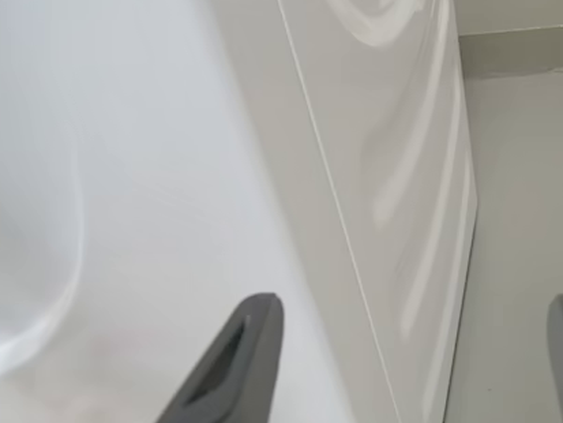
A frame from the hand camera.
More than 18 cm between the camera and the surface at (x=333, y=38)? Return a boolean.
True
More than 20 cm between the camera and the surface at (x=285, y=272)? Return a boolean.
True
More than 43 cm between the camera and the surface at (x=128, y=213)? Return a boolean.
False
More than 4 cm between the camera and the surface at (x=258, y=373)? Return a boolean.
True
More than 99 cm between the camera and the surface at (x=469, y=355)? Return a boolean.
False
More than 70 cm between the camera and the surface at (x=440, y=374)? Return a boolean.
False
